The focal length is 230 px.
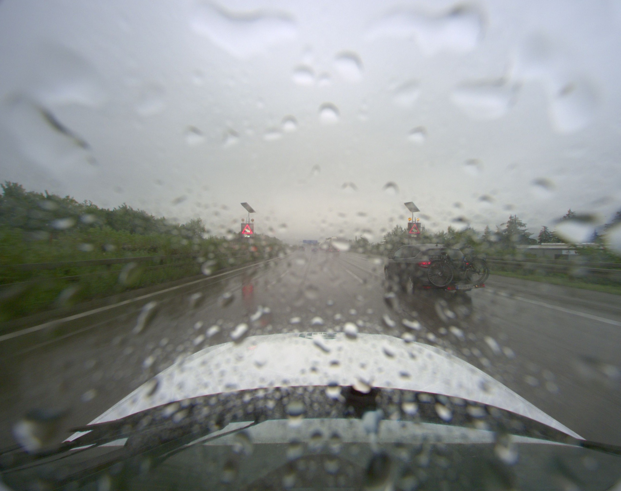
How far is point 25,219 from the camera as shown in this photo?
22.6 meters

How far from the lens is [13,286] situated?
5113 mm

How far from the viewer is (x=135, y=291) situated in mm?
8079

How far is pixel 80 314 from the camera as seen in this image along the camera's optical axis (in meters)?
6.21

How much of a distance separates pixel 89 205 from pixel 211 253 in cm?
3250

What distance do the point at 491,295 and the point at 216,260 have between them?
1398cm

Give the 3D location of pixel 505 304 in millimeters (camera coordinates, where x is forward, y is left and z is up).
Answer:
(5669, -4658, -1450)

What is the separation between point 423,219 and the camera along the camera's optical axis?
25.6 m

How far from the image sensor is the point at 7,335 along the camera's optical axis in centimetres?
485

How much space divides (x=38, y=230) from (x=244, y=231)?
68.1 feet

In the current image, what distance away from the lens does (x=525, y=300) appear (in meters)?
6.15

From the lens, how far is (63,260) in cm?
709

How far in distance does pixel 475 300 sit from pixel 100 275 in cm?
1042

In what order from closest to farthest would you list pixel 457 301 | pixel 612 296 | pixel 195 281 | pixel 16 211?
pixel 457 301 < pixel 612 296 < pixel 195 281 < pixel 16 211

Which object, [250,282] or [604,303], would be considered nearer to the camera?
[604,303]

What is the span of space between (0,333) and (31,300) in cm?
77

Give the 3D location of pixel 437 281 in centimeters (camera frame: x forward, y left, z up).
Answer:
(606, -321, -95)

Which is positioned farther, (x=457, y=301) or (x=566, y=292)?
(x=566, y=292)

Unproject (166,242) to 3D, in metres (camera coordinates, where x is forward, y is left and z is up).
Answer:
(13.54, 8.66, 0.08)

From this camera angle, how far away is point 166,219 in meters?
47.2

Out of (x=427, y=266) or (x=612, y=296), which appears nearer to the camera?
(x=427, y=266)

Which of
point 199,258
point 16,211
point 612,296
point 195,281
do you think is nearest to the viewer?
point 612,296

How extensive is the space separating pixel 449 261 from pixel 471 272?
84 cm
